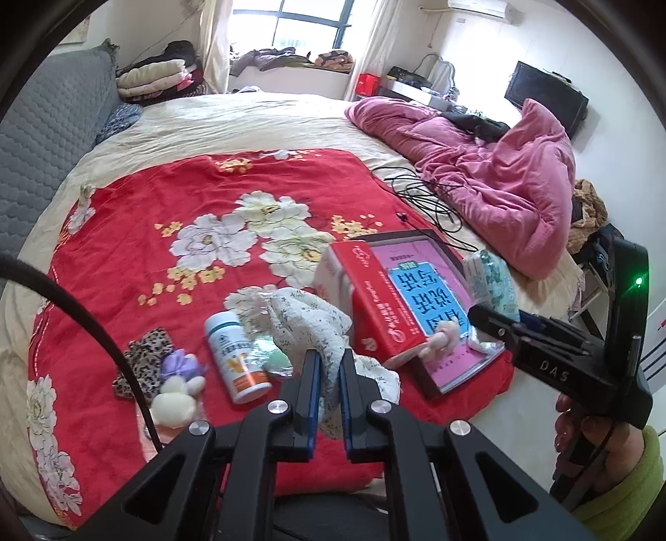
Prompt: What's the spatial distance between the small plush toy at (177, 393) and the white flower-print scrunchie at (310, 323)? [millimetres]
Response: 208 mm

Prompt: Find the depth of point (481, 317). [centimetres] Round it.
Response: 18 cm

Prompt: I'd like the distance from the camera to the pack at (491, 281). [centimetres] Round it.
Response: 18 cm

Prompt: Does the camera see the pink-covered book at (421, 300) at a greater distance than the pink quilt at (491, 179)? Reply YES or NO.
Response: NO

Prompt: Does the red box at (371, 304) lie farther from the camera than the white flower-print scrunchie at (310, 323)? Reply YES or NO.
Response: YES

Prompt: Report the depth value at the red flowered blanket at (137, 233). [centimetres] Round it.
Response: 39 cm

